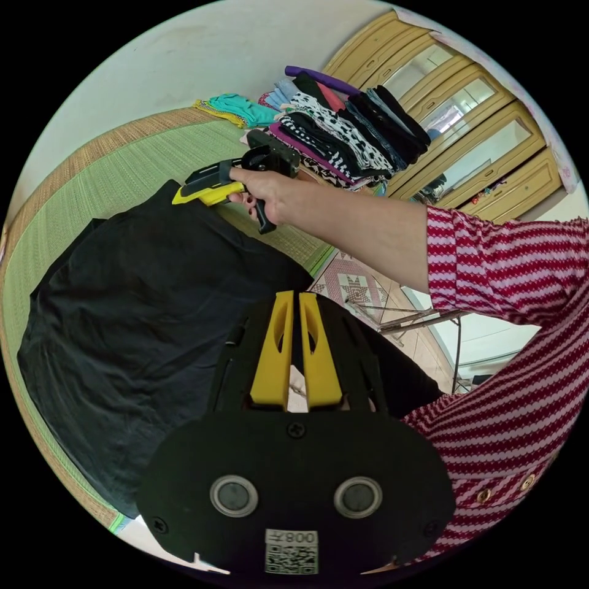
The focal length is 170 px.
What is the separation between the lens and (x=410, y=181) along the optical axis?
155.2 cm

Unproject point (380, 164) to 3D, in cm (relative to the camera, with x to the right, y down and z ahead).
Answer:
(43.0, -70.0, 65.8)

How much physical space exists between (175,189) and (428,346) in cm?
375.1

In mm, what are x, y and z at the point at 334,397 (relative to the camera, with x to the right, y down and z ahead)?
(15, 39, 62)

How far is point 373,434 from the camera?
0.144 feet

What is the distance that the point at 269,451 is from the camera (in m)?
0.041

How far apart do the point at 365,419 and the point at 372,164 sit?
0.922 metres

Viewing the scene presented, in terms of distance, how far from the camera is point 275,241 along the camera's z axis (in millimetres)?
568

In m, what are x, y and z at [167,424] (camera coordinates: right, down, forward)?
(-0.264, 0.253, 0.234)

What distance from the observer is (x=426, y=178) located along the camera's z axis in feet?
4.448

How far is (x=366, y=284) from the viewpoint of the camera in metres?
2.105

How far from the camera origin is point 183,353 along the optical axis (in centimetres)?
32.0

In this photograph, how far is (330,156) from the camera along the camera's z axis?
585mm

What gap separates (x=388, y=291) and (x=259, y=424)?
106.06 inches

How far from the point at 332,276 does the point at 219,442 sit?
1878 millimetres

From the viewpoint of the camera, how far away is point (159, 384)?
26.8 centimetres

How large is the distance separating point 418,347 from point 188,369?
312.2cm

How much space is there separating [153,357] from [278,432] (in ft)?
1.286
